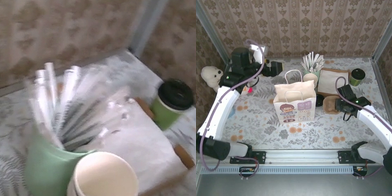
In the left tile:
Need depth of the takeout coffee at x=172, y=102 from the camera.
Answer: 595 mm
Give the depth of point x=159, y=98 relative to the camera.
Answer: 609 mm
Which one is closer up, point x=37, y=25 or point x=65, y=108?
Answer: point x=65, y=108
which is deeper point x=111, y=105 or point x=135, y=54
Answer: point x=135, y=54
